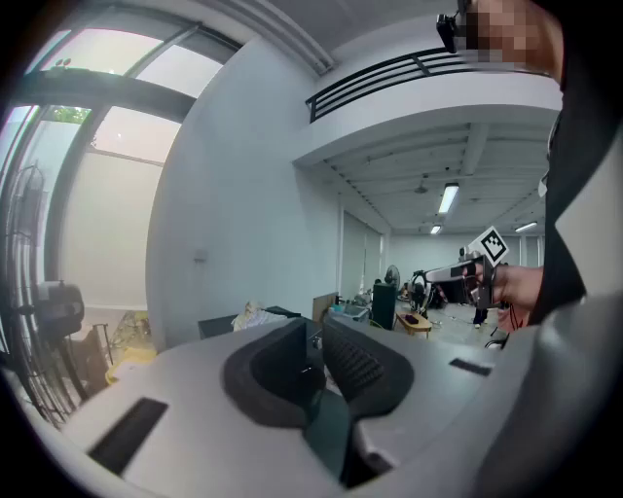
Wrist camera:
lens-to-surface at (306, 114) distance ... 1.72 metres
lens-to-surface at (181, 217) distance ... 0.80 metres
lens-to-surface at (293, 271) distance ... 1.61 metres
lens-to-surface at (296, 236) distance ... 1.65 metres
